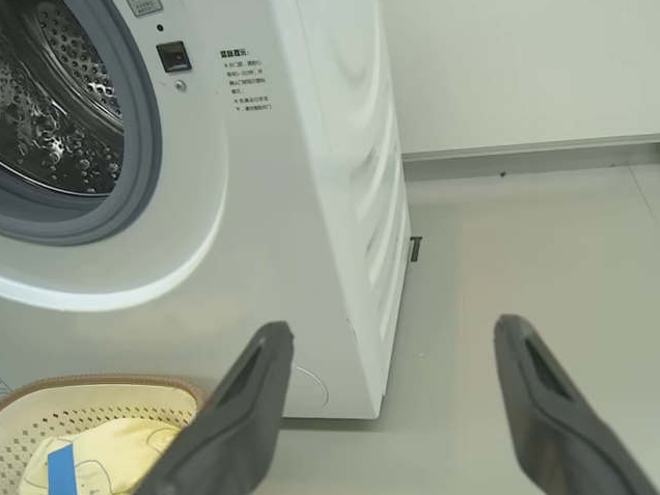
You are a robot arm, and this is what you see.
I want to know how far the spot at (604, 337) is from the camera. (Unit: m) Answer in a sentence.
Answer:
The camera depth at the spot at (604, 337) is 0.682 m.
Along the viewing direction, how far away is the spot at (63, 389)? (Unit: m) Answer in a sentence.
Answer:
Measured from the camera, the spot at (63, 389) is 0.652 m away.
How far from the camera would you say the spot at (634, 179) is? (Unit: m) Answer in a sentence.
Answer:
From the lens, the spot at (634, 179) is about 0.990 m away.
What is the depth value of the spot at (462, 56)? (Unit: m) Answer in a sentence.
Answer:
Seen from the camera, the spot at (462, 56) lies at a depth of 0.955 m.
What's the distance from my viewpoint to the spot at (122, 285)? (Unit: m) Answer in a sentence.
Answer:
In camera coordinates, the spot at (122, 285) has a depth of 0.596 m.
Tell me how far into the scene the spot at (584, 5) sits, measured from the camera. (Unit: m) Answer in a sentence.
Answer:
Looking through the camera, the spot at (584, 5) is about 0.868 m away.
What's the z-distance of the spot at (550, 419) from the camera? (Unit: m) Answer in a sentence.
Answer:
Seen from the camera, the spot at (550, 419) lies at a depth of 0.083 m.
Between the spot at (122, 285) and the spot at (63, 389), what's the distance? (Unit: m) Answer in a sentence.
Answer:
The spot at (63, 389) lies at a distance from the spot at (122, 285) of about 0.167 m.
